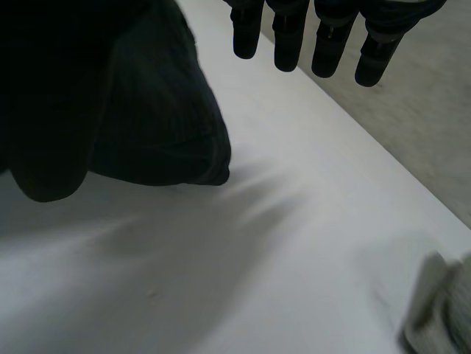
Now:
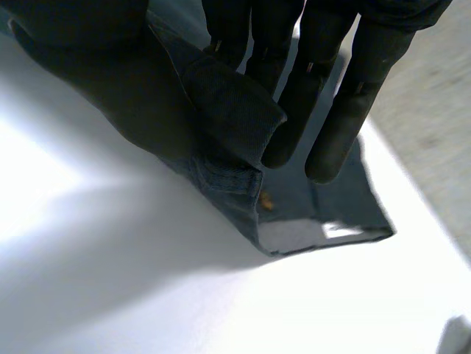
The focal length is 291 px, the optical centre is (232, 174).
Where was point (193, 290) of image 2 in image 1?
[54, 251]
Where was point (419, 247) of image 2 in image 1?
[386, 185]
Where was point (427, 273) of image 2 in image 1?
[398, 208]
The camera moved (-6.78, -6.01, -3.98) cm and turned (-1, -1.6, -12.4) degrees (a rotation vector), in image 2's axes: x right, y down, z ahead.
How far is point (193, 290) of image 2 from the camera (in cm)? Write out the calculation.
In image 1: (54, 251)
Lens distortion: small
With the camera's turn undone = (54, 251) rotated by (1, 1.6, 12.4) degrees = (54, 206)
Parallax in x = 54 - 193 = -139 px
Pixels from centre = 54 - 232 = -178 px
Depth = (focal length * move right - pixels from centre * move ahead) / parallax = (291 * (-6.78) - (-178) * (-3.98)) / (-139) = (-1972.98 - 708.44) / (-139) = -2681.42 / (-139) = 19.3 cm
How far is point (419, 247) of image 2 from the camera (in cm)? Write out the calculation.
In image 1: (386, 185)
Lens distortion: small
With the camera's turn undone = (386, 185) rotated by (1, 1.6, 12.4) degrees = (391, 214)
Parallax in y = 214 - 247 = -33 px
Pixels from centre = 214 - 174 = 40 px
Depth = (focal length * move down - pixels from centre * move ahead) / parallax = (291 * (-6.01) - 40 * (-3.98)) / (-33) = (-1748.91 - (-159.2)) / (-33) = -1589.71 / (-33) = 48.2 cm
